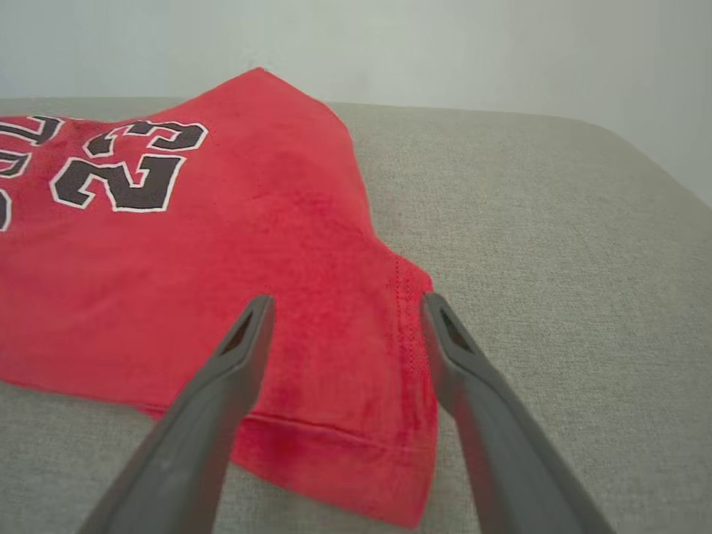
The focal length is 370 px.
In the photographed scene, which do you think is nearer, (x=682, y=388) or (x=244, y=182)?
(x=682, y=388)

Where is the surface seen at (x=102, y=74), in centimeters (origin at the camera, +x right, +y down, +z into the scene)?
(-42.2, -32.1, 61.6)

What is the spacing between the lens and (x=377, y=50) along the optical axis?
58.1cm

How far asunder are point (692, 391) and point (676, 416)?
0.063 ft

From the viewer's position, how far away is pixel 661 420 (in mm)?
153

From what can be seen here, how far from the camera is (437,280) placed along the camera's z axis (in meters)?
0.20

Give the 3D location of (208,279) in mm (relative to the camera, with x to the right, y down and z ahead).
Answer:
(-73, 7, 181)

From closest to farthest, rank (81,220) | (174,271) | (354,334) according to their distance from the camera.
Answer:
(354,334)
(174,271)
(81,220)

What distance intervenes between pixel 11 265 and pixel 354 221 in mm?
176

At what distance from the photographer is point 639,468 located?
13.9 centimetres

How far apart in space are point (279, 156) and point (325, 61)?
17.79 inches

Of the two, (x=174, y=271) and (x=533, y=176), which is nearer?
(x=174, y=271)

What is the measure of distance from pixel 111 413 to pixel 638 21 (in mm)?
780

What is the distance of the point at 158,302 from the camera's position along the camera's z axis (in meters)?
0.17

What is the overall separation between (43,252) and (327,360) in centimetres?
16.2

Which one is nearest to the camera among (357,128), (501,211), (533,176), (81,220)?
(81,220)

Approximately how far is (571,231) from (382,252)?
0.479 ft

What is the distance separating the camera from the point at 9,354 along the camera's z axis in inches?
5.96

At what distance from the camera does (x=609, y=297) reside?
0.665 feet

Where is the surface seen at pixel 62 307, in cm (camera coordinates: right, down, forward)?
(-13.8, 1.9, 16.7)

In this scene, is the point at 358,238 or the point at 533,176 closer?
the point at 358,238

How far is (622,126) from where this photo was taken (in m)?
0.62

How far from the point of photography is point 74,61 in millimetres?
606
